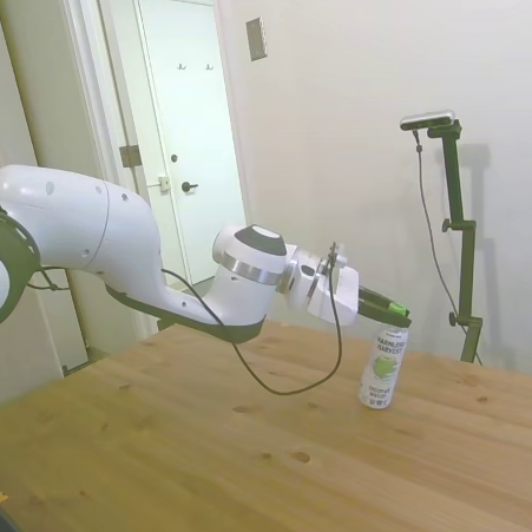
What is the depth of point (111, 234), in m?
0.526
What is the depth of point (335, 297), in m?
0.708
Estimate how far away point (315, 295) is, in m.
0.717
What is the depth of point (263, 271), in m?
0.683
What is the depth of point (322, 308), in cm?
71.4
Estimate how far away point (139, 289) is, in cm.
58.8
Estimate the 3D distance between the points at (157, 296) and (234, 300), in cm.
12.1
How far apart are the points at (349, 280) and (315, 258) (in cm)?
8.2
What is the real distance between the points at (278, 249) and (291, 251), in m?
0.089
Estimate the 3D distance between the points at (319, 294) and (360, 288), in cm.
13.6
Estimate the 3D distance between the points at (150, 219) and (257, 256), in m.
0.173
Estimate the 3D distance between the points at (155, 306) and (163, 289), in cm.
2.4
